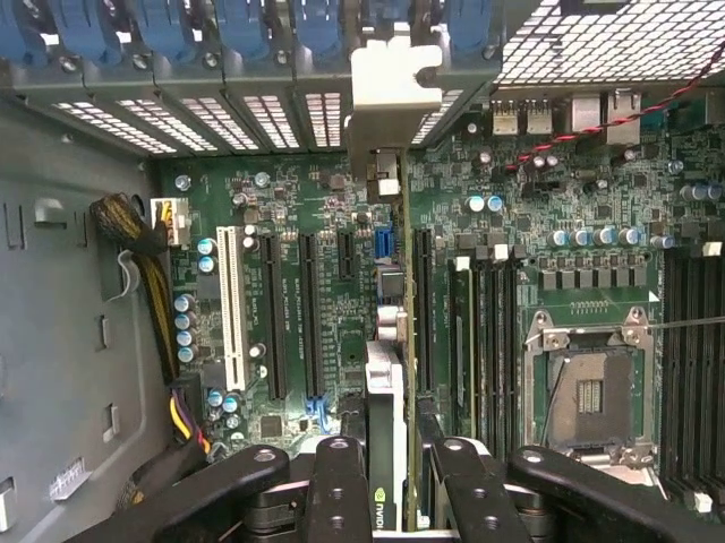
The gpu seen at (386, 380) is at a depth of 5.5 inches.
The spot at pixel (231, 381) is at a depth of 9.1 inches.
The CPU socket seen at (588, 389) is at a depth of 10.0 inches.
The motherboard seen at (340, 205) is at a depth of 9.5 inches.
